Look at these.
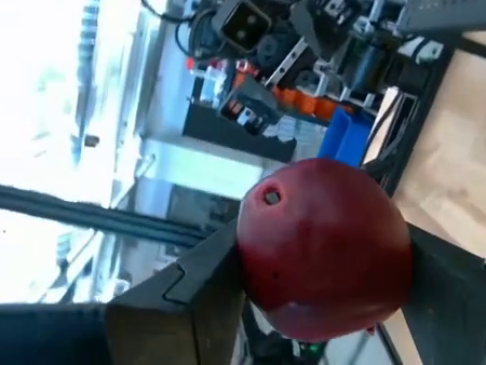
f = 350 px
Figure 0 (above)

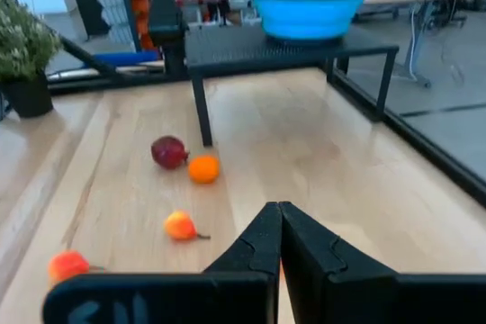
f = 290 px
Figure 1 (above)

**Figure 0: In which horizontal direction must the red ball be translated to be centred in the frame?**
Left.

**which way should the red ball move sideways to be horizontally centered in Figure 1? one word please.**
Right.

